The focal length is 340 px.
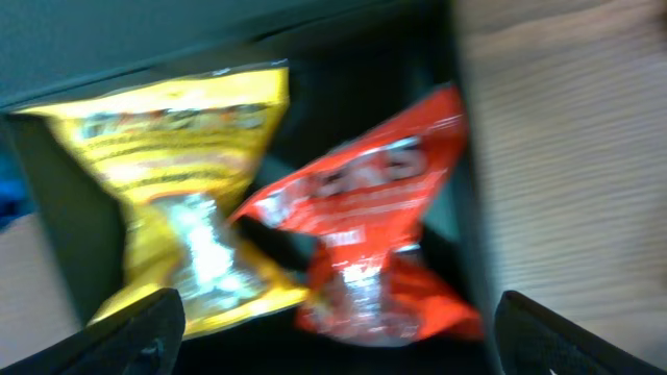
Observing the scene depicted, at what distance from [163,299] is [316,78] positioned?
148 millimetres

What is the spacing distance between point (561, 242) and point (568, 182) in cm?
3.7

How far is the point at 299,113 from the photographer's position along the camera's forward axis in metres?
0.202

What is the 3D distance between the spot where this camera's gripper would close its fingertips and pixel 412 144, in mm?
73

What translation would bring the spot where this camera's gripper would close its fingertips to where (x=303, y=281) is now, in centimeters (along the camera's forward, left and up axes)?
(11.6, 1.9, -2.5)

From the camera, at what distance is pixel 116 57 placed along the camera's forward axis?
0.441 feet

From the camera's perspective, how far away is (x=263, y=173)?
8.33 inches

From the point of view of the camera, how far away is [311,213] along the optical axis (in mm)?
153

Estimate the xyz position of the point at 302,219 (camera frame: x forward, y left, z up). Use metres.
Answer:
(0.156, 0.015, -0.014)

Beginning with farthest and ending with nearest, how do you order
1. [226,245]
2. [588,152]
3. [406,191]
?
[588,152], [226,245], [406,191]

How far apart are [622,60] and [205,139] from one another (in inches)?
8.82

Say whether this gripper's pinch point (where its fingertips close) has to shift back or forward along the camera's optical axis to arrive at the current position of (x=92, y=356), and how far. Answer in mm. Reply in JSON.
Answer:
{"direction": "back", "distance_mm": 32}

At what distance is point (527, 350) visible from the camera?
0.257 feet

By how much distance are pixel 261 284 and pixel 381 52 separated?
0.476ft

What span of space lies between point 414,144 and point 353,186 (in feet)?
0.100

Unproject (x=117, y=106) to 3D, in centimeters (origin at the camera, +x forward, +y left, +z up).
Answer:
(16.1, 10.5, 3.9)

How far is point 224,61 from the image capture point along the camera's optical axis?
15.1cm

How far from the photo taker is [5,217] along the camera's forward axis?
0.209 meters

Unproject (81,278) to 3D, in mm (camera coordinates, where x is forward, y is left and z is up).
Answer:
(168, 128, -45)

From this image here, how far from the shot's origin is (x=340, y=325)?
17.9 centimetres

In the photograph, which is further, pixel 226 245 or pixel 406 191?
pixel 226 245

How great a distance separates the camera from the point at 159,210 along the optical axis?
0.169 meters

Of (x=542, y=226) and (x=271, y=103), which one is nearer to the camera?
(x=271, y=103)

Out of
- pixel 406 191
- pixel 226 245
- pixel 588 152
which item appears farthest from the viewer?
pixel 588 152

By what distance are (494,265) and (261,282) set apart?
5.63 inches

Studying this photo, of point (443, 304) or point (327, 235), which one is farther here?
point (443, 304)

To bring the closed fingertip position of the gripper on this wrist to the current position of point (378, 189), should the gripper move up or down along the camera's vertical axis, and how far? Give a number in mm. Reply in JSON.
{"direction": "up", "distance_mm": 33}
